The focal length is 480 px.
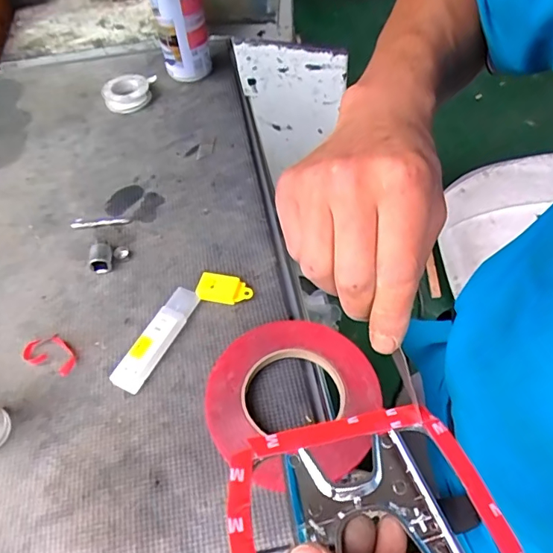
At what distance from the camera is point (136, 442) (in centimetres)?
37.9

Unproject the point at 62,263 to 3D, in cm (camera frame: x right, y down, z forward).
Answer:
(-21.9, -1.3, 49.7)

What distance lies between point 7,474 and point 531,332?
0.397 metres

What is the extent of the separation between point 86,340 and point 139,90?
37.1 cm

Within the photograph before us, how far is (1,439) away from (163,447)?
130 mm

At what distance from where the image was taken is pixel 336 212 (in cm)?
23.6

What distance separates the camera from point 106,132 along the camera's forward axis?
2.039ft

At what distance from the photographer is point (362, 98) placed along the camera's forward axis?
11.46 inches

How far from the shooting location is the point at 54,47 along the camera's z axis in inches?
37.81

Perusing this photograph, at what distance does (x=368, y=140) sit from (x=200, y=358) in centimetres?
25.2

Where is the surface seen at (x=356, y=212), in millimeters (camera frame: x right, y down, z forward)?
(38, -30, 232)

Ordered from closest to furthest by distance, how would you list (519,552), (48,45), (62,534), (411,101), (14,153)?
(519,552), (411,101), (62,534), (14,153), (48,45)

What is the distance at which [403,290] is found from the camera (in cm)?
23.1

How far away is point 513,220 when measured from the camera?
5.219 feet

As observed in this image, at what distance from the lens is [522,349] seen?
1.100 ft

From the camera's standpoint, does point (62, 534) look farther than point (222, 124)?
No

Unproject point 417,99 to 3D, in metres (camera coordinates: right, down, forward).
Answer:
(0.083, -0.105, 0.286)

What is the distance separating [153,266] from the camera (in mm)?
488

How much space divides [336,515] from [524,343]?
0.192m

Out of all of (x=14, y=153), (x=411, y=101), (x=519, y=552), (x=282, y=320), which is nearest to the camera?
(x=519, y=552)

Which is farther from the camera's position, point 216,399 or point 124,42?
point 124,42

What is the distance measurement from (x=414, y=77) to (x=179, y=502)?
0.329 m

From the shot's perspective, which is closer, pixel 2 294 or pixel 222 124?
pixel 2 294
